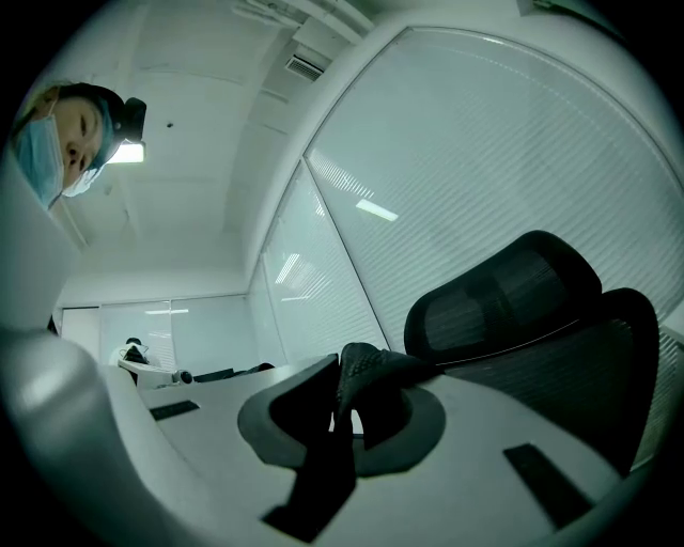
**please estimate depth for the surface at column 301, row 147
A: 73 centimetres B: 50 centimetres C: 108 centimetres D: 34 centimetres**
C

**In terms of distance to the camera, which is greater: the surface at column 247, row 347 or the surface at column 222, row 241?
A: the surface at column 247, row 347 B: the surface at column 222, row 241**
B

**Can you tell how far the surface at column 197, row 276 is from the camera?
A: 230 centimetres B: 125 centimetres**
A

**Which is closer: the surface at column 197, row 278, the surface at column 321, row 335?
A: the surface at column 321, row 335 B: the surface at column 197, row 278**
A

**Tell me the distance from the camera to the surface at column 331, row 249.
A: 83 centimetres B: 367 centimetres C: 40 centimetres D: 175 centimetres**
A

**how far between the surface at column 331, row 249 and the surface at column 301, row 147
A: 197 centimetres B: 96 centimetres**
B

**Roughly how far is the surface at column 247, row 347 from the surface at column 197, row 278 in the actual scene?
A: 19 centimetres B: 38 centimetres C: 154 centimetres D: 77 centimetres**
C

**need distance the surface at column 321, row 335 to the surface at column 222, row 241
A: 329 centimetres B: 639 centimetres**
A

